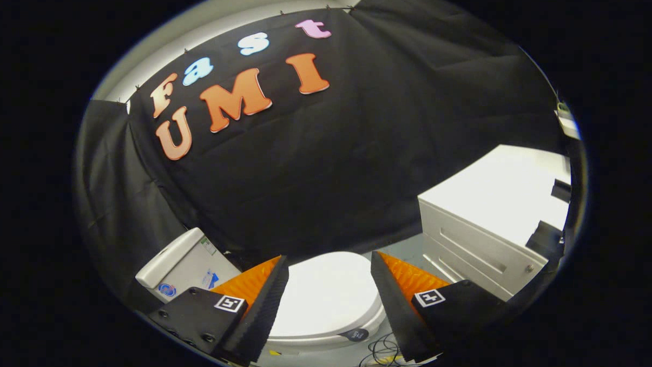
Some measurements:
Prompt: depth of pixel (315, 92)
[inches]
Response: About 33.3 inches.

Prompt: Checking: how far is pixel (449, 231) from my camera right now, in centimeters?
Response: About 31.1 centimeters.

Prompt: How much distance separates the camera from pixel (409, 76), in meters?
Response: About 0.776 meters.

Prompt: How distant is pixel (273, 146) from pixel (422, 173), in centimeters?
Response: About 91.7 centimeters.

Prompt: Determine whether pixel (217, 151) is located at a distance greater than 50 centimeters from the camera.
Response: Yes.

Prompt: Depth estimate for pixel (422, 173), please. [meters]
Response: About 1.006 meters.

